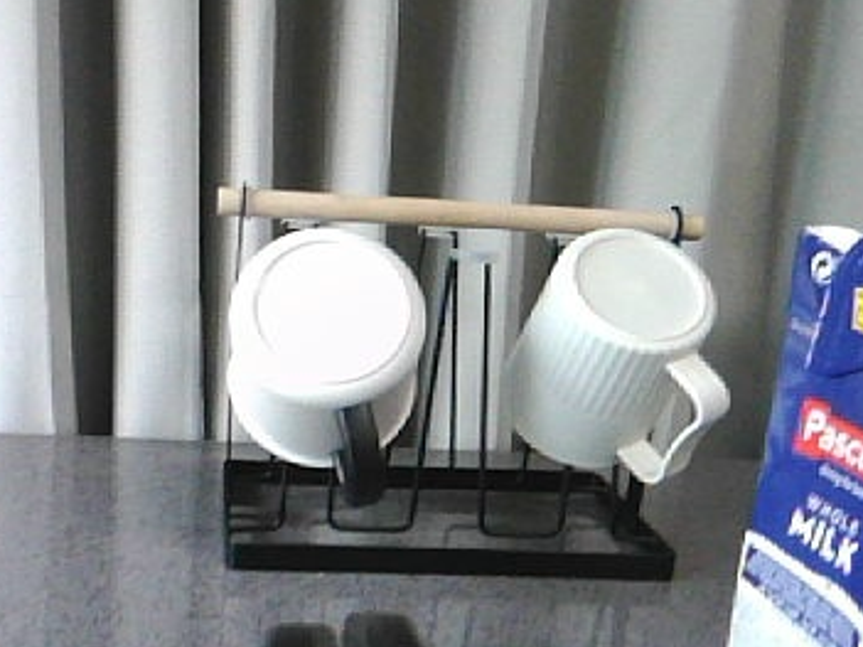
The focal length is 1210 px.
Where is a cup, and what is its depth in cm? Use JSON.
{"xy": [601, 360], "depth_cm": 54.0}
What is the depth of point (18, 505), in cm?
63.5
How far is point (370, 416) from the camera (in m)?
0.516
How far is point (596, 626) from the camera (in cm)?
54.3
